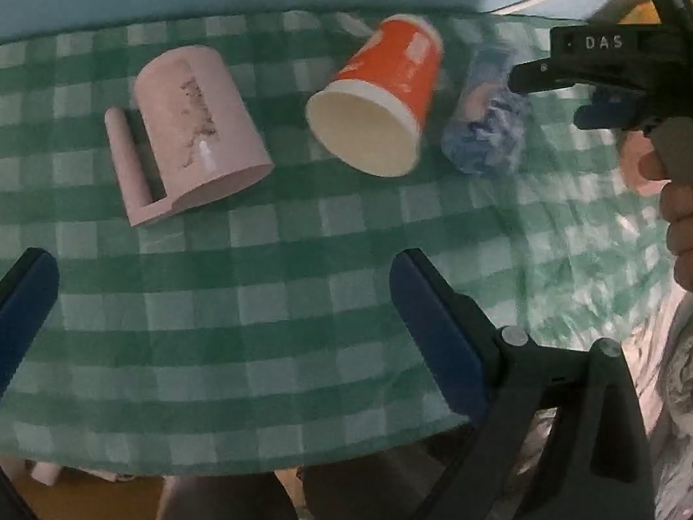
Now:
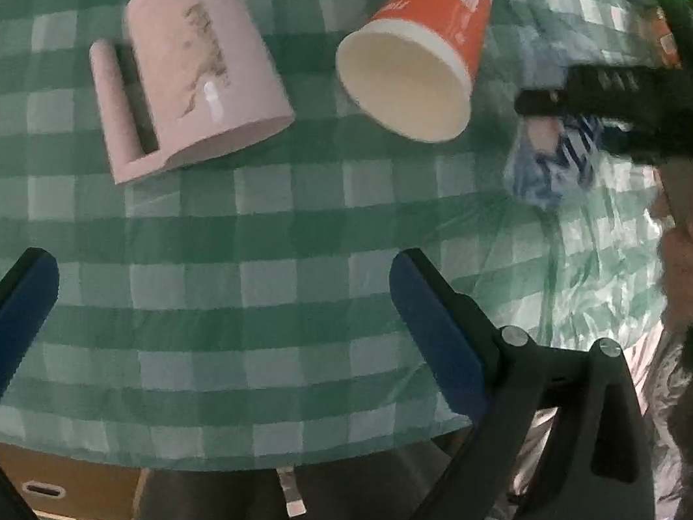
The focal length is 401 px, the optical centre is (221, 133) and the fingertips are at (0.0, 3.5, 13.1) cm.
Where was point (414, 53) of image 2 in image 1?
[367, 107]
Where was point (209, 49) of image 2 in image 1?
[201, 115]
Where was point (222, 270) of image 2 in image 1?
[224, 294]
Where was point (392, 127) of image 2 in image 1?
[357, 167]
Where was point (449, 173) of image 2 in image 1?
[414, 201]
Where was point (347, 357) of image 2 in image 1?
[336, 365]
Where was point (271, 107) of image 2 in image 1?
[254, 158]
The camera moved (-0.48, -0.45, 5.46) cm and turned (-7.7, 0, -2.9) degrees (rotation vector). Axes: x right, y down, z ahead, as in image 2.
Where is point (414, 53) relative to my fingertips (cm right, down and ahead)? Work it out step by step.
In image 1: (367, 107)
Lens distortion: too large to triangulate
Estimated depth ~ 18.2 cm
Right of the camera ~ 9.7 cm
Down from the camera ~ -4.0 cm
From the fingertips = (right, down, depth) - fingertips = (9.7, -4.0, 18.2) - (0.0, 3.5, 13.1) = (9.7, -7.5, 5.1) cm
Would the fingertips close on that exact spot? no
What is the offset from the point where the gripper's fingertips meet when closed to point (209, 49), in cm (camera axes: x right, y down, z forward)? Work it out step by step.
In image 1: (201, 115)
Lens distortion: too large to triangulate
Estimated depth ~ 18.6 cm
Right of the camera = (x - centre x) * depth / focal length = (209 - 221) * 18.6 / 401 = -0.6 cm
Down from the camera = (y - centre y) * depth / focal length = (49 - 133) * 18.6 / 401 = -3.9 cm
From the fingertips = (right, down, depth) - fingertips = (-0.6, -3.9, 18.6) - (0.0, 3.5, 13.1) = (-0.6, -7.4, 5.5) cm
Would the fingertips close on that exact spot? no
